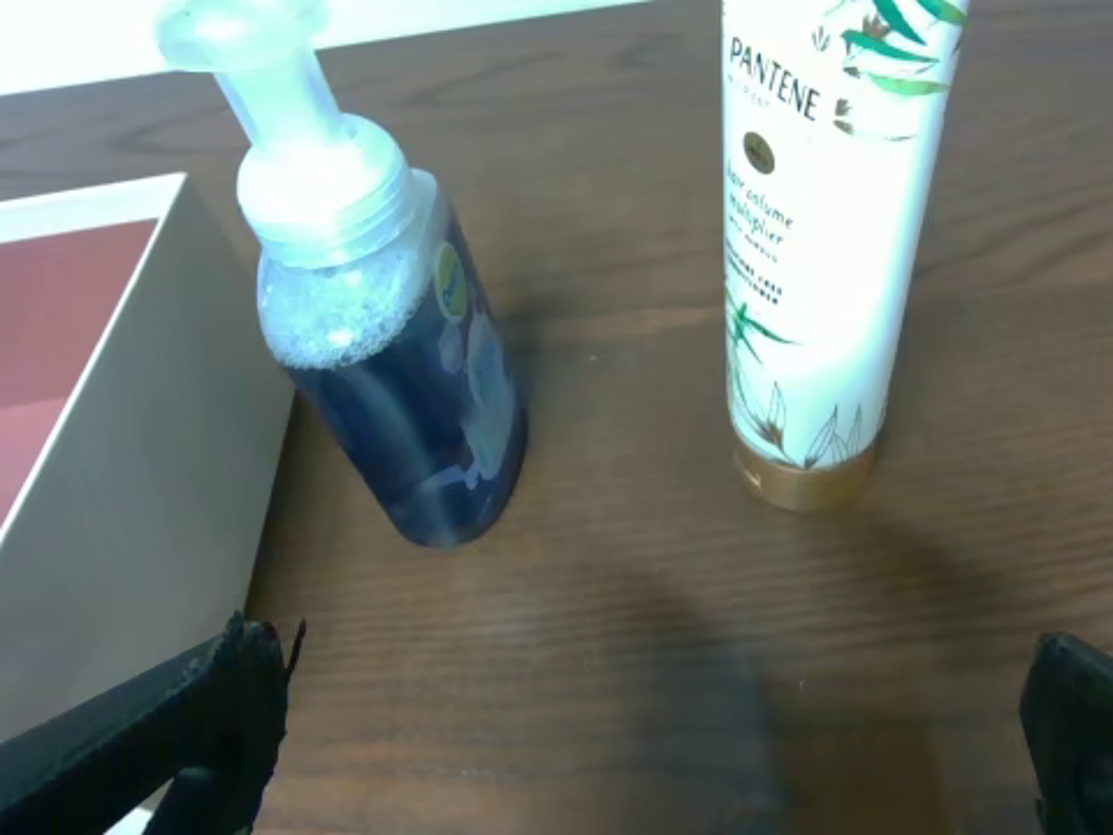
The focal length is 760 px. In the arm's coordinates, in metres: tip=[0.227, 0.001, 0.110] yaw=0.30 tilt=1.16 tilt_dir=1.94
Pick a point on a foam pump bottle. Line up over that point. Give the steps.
Foam pump bottle: pixel (372, 302)
Spot straight below the gripper: below the image
Gap right in the image: about -0.074 m
Gap up in the image: about 0.109 m
Image right, in the arm's axes = (cos(yaw), sin(yaw)) = (cos(0.30), sin(0.30)) = (0.955, 0.296)
Image up, in the arm's axes = (-sin(yaw), cos(yaw)) = (-0.296, 0.955)
Move = gap right * image right + gap up * image up = -0.074 * (0.955, 0.296) + 0.109 * (-0.296, 0.955) = (-0.103, 0.082) m
Goal = tip + move = (0.227, 0.001) + (-0.103, 0.082) = (0.124, 0.083) m
Distance to move = sqrt((-0.103)^2 + 0.082^2) = 0.132 m
Lined up before moving (within 0.02 m)? 0.132 >= 0.02, so no
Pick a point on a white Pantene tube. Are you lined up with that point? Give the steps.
White Pantene tube: pixel (835, 73)
Spot straight below the gripper: below the image
Gap right in the image: about 0.038 m
Gap up in the image: about 0.102 m
Image right, in the arm's axes = (cos(yaw), sin(yaw)) = (cos(0.30), sin(0.30)) = (0.955, 0.296)
Image up, in the arm's axes = (-sin(yaw), cos(yaw)) = (-0.296, 0.955)
Move = gap right * image right + gap up * image up = 0.038 * (0.955, 0.296) + 0.102 * (-0.296, 0.955) = (0.006, 0.109) m
Goal = tip + move = (0.227, 0.001) + (0.006, 0.109) = (0.233, 0.110) m
Distance to move = sqrt(0.006^2 + 0.109^2) = 0.109 m
Lined up (within 0.02 m)? 0.109 >= 0.02, so no
